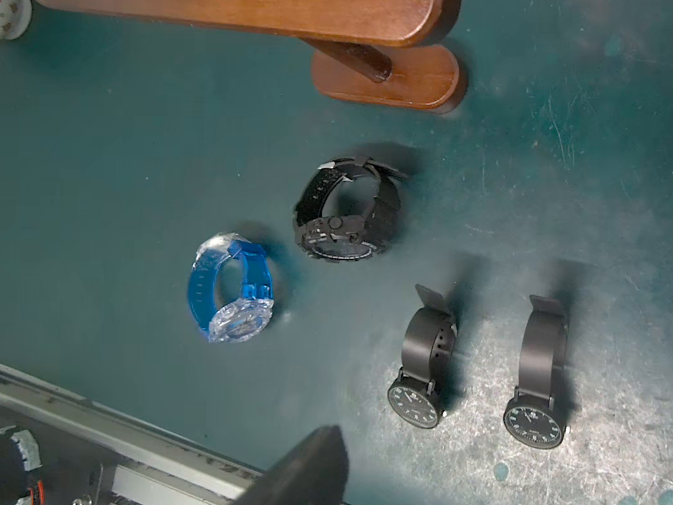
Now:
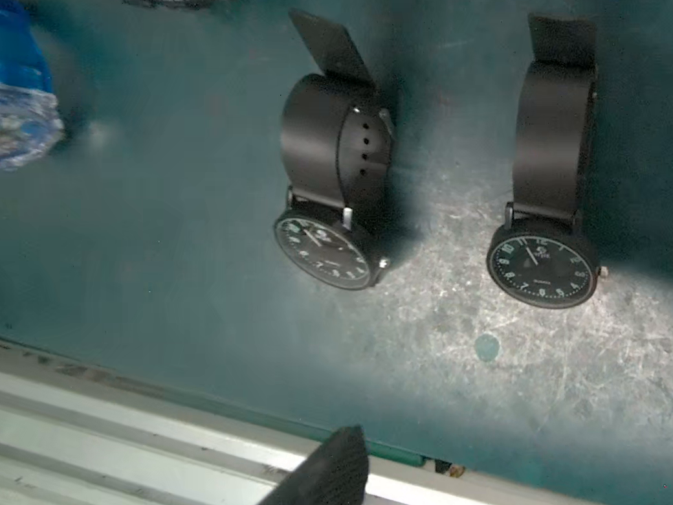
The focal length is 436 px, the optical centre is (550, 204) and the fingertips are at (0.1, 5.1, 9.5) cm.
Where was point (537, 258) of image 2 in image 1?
[531, 418]
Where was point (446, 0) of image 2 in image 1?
[491, 264]
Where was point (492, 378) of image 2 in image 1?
[503, 493]
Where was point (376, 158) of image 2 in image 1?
[445, 348]
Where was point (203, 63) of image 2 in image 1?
[355, 285]
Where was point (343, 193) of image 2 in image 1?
[430, 374]
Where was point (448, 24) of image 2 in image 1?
[490, 276]
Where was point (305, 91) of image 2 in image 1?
[418, 319]
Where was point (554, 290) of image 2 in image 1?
[541, 437]
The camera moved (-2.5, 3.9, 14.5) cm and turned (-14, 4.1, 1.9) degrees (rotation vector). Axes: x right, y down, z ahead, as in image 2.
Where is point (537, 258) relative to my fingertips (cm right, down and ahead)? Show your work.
Match in image 1: (531, 418)
Lens distortion: small, but non-square pixels can throw off triangulation
Depth: about 15.3 cm
Right of the camera = (x - centre x) * depth / focal length = (537 - 550) * 15.3 / 436 = -0.5 cm
Down from the camera = (y - centre y) * depth / focal length = (258 - 204) * 15.3 / 436 = 1.9 cm
From the fingertips = (right, down, depth) - fingertips = (-0.5, 1.9, 15.3) - (0.1, 5.1, 9.5) = (-0.6, -3.2, 5.8) cm
If I closed now, would that point be between the fingertips? no
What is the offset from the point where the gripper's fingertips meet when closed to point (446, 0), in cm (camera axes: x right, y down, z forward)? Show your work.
Match in image 1: (491, 264)
Lens distortion: small, but non-square pixels can throw off triangulation
Depth: about 17.0 cm
Right of the camera: about -4.0 cm
Down from the camera: about -7.4 cm
From the fingertips = (right, down, depth) - fingertips = (-4.0, -7.4, 17.0) - (0.1, 5.1, 9.5) = (-4.1, -12.5, 7.5) cm
If I closed now, would that point be between the fingertips? no
